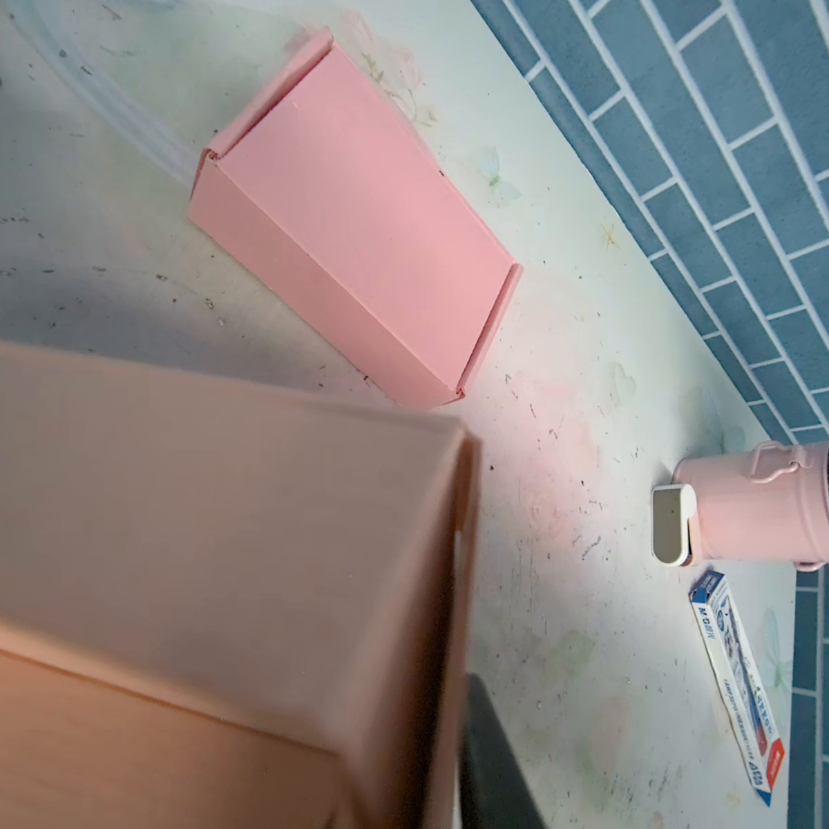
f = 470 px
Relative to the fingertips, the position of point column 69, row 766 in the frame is lower.
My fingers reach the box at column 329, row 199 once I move 0.042 metres to the left, 0.080 metres up and 0.179 metres forward.
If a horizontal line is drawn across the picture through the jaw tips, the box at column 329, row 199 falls above it.
